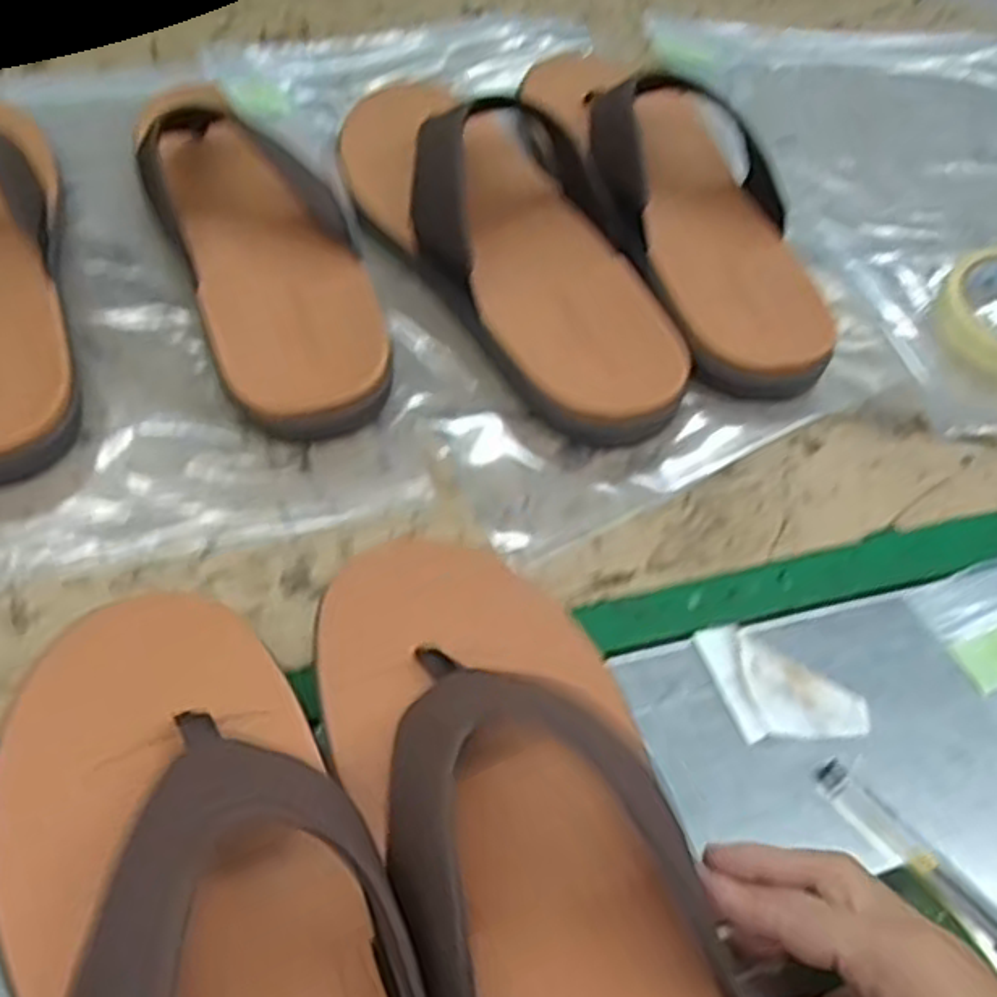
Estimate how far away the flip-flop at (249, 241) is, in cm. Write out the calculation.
Opposite edges: (197, 84), (338, 435)
Real size ≈ 20.5 cm
Size in pixels = √((338 − 197)² + (435 − 84)²) = 378 px
Focal length ≈ 970 px
Depth = focal length × real size ÷ size in pixels = 970 × 20.5 ÷ 378 = 52.6 cm
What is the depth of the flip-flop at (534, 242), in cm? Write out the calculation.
Opposite edges: (381, 89), (674, 416)
Real size ≈ 24.4 cm
Size in pixels = √((674 − 381)² + (416 − 89)²) = 439 px
Depth = focal length × real size ÷ size in pixels = 970 × 24.4 ÷ 439 = 53.9 cm
